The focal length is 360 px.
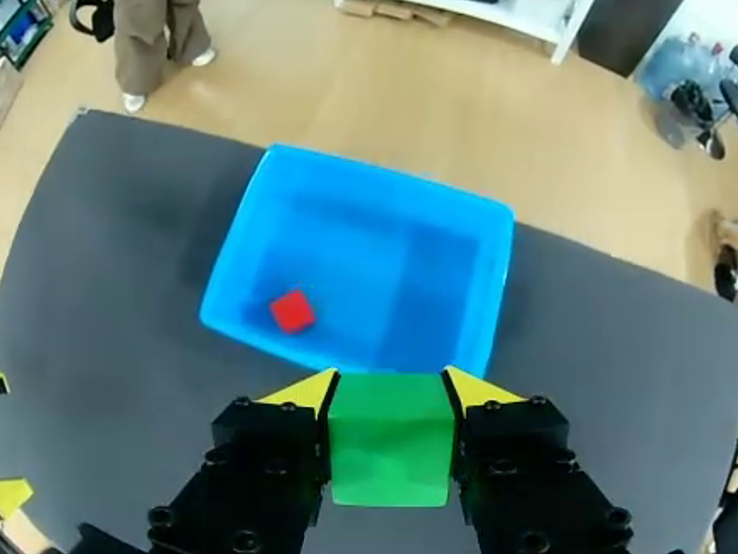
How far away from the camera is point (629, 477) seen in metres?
0.280

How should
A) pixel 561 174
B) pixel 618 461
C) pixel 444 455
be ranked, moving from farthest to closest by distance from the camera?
1. pixel 561 174
2. pixel 618 461
3. pixel 444 455

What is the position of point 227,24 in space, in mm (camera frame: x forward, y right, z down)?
(1432, -792, -1296)

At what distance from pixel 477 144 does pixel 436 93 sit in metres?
0.276

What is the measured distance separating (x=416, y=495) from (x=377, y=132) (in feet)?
4.170

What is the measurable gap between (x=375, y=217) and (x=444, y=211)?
0.073m

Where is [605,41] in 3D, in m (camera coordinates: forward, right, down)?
(1.133, 1.098, -1.100)

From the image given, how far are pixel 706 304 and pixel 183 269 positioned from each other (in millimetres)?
655

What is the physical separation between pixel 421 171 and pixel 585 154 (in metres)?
0.694

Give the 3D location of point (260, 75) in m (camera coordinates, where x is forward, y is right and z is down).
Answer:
(1.320, -0.489, -0.854)

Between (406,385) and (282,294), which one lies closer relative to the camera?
(406,385)

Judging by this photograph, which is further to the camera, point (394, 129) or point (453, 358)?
point (394, 129)

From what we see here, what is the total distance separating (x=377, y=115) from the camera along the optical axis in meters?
1.238

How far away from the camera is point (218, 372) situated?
0.325m

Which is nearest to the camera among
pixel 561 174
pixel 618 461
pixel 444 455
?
pixel 444 455

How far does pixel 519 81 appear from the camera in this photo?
1.259 metres

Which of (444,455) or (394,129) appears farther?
(394,129)

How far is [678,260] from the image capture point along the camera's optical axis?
107.6 cm

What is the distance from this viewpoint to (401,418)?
0.299 feet

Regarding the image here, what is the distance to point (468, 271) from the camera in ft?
1.110

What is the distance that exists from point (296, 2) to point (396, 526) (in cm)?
206.8

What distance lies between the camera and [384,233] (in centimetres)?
34.7

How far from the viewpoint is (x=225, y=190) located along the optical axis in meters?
0.373
